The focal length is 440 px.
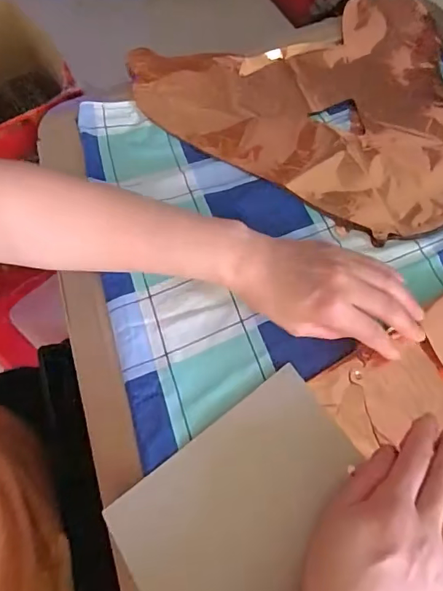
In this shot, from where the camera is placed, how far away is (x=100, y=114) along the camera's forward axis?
19.60 inches

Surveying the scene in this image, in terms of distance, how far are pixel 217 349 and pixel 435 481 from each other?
0.180m

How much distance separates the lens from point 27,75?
68.7cm

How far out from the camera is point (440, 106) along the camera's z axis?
449mm

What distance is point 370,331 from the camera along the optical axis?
321 mm

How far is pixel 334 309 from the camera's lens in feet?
1.012

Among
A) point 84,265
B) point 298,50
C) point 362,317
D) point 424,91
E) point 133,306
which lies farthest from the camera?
point 298,50

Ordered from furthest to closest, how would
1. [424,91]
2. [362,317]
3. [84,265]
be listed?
[424,91] > [84,265] > [362,317]

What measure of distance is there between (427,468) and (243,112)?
0.389 m

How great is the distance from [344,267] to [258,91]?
0.962ft

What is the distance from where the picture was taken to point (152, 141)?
0.487 meters

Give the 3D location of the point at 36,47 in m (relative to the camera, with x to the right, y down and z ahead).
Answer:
(-0.283, -0.384, 0.647)

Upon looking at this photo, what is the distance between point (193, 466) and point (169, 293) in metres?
0.140

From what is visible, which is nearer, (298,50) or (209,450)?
(209,450)

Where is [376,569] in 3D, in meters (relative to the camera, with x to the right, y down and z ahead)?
(0.091, 0.153, 0.274)

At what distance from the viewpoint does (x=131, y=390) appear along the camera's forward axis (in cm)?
36.7

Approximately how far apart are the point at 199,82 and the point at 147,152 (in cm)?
11.4

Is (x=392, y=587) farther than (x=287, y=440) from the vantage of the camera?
No

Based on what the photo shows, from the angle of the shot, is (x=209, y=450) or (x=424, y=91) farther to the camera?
(x=424, y=91)

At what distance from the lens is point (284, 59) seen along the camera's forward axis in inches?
20.10

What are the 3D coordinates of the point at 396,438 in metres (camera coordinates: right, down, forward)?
(0.130, 0.101, 0.333)

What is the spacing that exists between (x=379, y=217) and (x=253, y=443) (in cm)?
22.7

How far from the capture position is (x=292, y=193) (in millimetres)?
420
